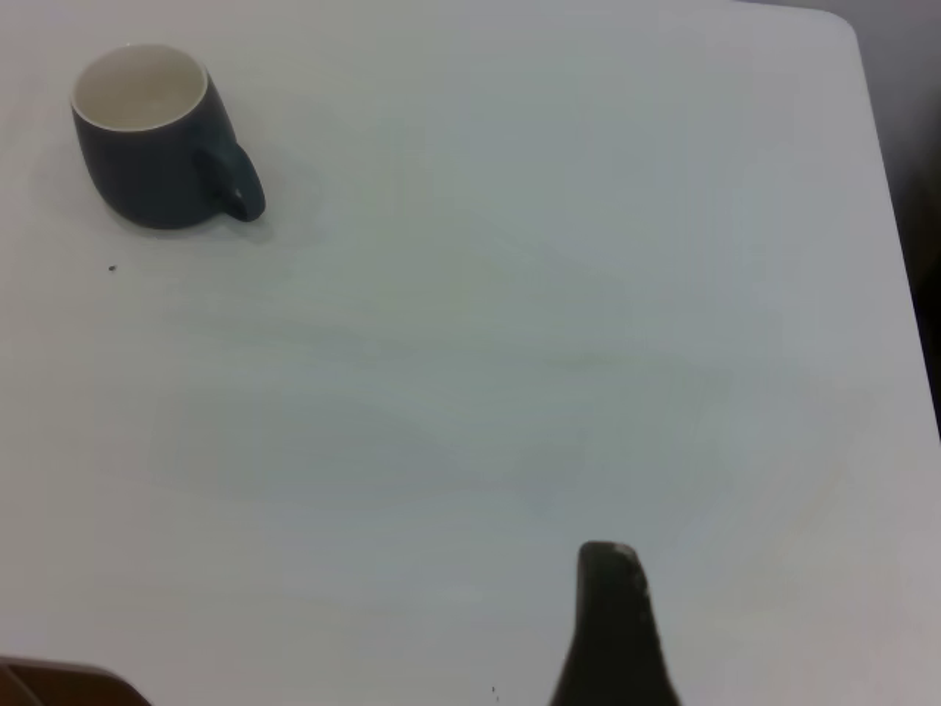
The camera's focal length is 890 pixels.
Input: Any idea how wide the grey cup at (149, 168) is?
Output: 3.7 inches.
